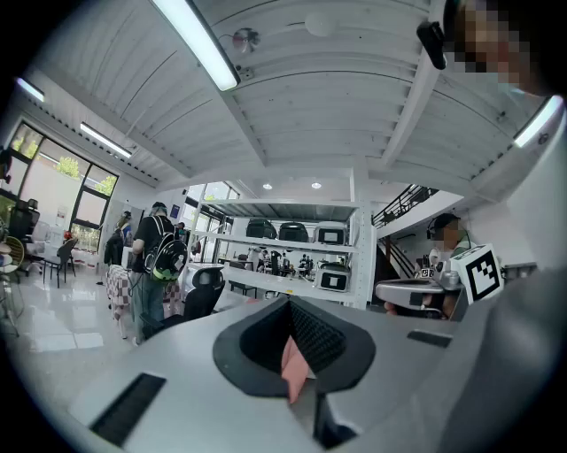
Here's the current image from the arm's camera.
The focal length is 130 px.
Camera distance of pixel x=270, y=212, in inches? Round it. About 71 in.
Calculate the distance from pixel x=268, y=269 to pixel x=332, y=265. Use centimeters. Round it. About 439 cm.
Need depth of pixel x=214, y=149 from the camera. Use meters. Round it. Close to 2.04 m.
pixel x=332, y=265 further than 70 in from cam no
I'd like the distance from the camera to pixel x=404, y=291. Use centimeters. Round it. It's 14 cm away.
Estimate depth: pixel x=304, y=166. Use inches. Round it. I'd say 77 in.
